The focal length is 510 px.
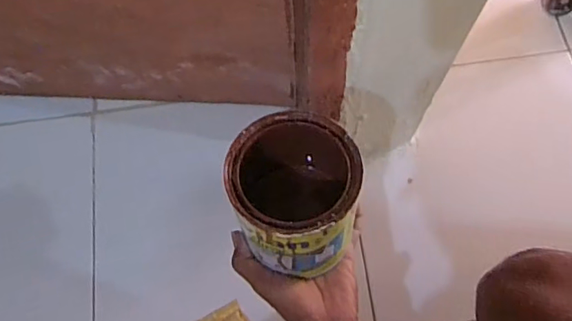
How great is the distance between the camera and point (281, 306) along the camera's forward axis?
17.39 inches

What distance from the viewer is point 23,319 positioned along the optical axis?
84.0 centimetres

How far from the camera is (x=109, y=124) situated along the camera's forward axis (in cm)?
82.3

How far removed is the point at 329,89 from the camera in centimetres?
60.7

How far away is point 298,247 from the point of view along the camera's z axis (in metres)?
0.395

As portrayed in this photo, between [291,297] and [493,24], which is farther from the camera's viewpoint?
[493,24]

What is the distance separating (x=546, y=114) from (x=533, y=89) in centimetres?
4.6

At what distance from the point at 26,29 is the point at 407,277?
0.622m

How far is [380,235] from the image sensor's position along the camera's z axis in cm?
75.3

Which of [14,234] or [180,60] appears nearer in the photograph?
[180,60]

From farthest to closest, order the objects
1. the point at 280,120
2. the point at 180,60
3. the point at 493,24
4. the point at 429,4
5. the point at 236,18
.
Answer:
the point at 493,24 → the point at 180,60 → the point at 236,18 → the point at 429,4 → the point at 280,120

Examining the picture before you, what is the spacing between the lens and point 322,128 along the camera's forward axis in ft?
1.324

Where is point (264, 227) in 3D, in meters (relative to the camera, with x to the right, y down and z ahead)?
(-0.015, 0.049, 0.371)

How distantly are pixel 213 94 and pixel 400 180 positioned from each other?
1.030 ft

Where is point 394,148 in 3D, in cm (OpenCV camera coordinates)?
(16.9, -1.9, 79.3)

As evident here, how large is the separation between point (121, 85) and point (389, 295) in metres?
0.508

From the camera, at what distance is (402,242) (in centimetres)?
74.9

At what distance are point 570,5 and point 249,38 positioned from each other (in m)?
0.553

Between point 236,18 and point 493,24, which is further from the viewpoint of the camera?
point 493,24

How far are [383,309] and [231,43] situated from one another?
1.378 feet

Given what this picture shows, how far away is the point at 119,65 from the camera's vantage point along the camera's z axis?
73.1 cm

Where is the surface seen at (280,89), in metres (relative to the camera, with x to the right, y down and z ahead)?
(-0.008, -0.104, 0.745)

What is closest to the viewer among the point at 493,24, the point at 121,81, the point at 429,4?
the point at 429,4
